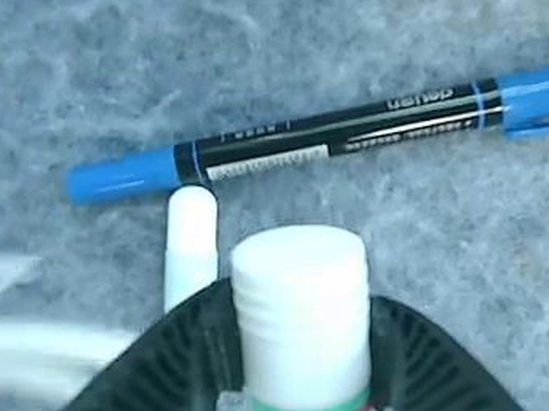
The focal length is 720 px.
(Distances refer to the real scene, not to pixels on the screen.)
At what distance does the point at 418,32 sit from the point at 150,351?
102mm

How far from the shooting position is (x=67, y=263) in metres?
0.180

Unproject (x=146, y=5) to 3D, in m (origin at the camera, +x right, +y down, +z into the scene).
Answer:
(-0.030, -0.047, 0.171)

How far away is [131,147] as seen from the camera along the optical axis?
0.175 meters

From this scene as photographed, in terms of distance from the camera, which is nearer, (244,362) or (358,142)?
(244,362)

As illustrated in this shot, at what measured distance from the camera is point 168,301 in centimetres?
17.3

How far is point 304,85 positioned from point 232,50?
19mm

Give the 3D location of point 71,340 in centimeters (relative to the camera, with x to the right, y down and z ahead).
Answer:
(-4.9, 3.2, 18.2)

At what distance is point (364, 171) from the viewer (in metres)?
0.174

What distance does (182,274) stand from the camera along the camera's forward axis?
0.171m

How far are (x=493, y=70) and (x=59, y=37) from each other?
104 millimetres

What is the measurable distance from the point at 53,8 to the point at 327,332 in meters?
0.107

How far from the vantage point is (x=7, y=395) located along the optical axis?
0.185 metres

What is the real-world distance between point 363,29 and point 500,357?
0.291 feet

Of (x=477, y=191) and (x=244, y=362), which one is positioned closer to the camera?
(x=244, y=362)

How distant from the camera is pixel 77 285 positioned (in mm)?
181

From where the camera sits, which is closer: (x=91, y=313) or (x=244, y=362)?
(x=244, y=362)

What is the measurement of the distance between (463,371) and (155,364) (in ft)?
0.144

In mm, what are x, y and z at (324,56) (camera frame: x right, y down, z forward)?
(12, -36, 171)

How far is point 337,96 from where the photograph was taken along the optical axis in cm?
17.2

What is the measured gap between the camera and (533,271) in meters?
0.176
